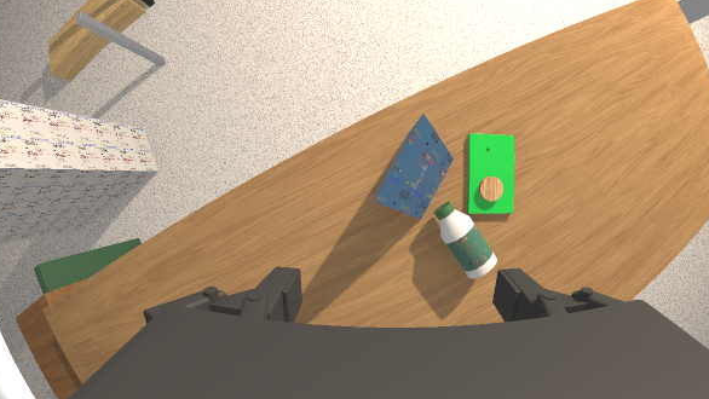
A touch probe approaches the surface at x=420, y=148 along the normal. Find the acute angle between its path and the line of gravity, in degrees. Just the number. 63
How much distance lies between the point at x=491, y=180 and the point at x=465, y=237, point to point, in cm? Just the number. 10
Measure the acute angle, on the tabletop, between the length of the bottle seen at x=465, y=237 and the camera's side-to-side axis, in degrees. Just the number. 54
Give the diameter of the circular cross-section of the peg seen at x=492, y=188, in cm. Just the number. 4
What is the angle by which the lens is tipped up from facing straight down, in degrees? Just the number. 5
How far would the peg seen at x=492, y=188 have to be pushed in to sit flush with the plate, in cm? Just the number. 1
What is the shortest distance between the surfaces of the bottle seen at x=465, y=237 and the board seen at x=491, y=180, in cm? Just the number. 1
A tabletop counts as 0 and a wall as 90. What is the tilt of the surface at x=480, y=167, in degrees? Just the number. 0
